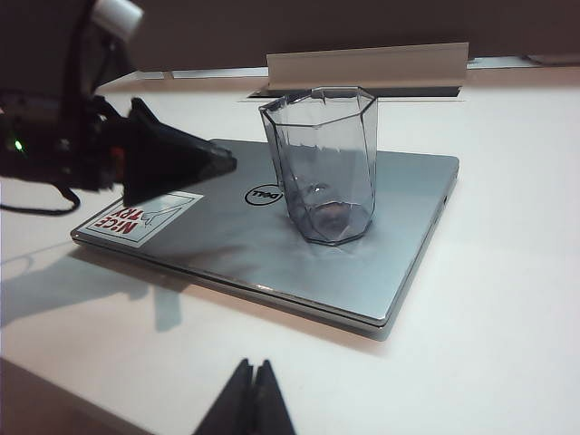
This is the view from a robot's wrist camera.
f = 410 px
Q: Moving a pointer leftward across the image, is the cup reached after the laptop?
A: no
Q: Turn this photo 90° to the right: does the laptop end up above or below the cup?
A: above
